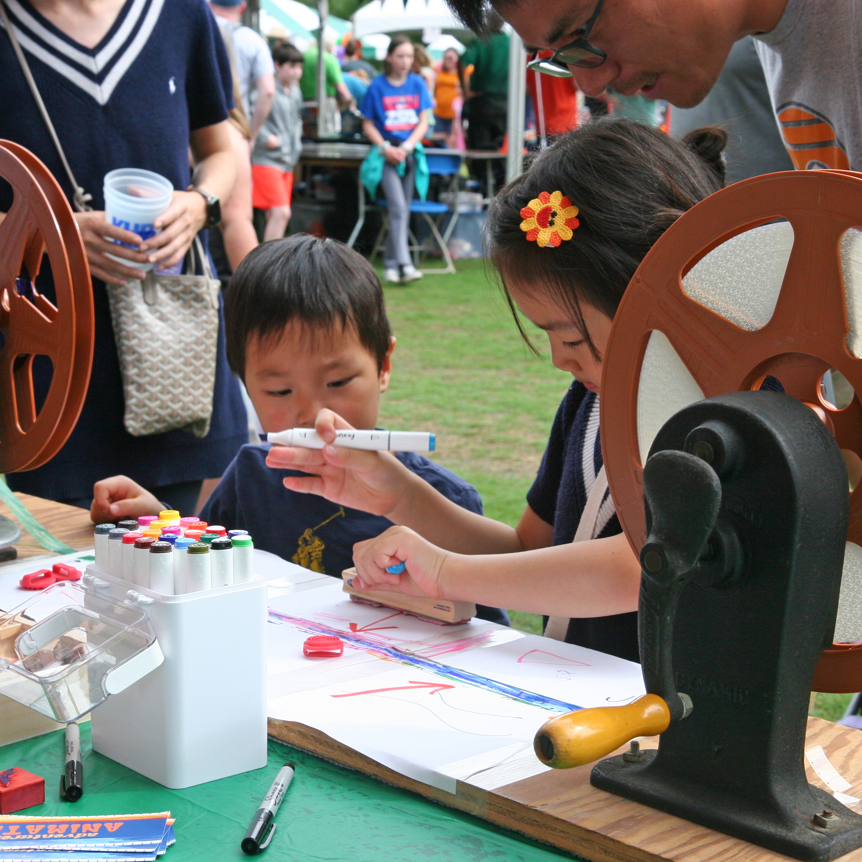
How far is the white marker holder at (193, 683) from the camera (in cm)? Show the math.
Edge pixels: (173, 595), (173, 788)
True span ≈ 15.0 cm
Span in pixels = 788 - 595 = 193 px
Focal length ≈ 1120 px
Distance = focal length * true span / span in pixels = 1120 * 15.0 / 193 = 87.0 cm
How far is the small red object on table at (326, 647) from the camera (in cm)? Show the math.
Edge pixels: (303, 645), (344, 646)
True span ≈ 4.0 cm
Span in pixels = sqrt((344 - 303)^2 + (646 - 645)^2) = 41 px
Distance = focal length * true span / span in pixels = 1120 * 4.0 / 41 = 109.3 cm
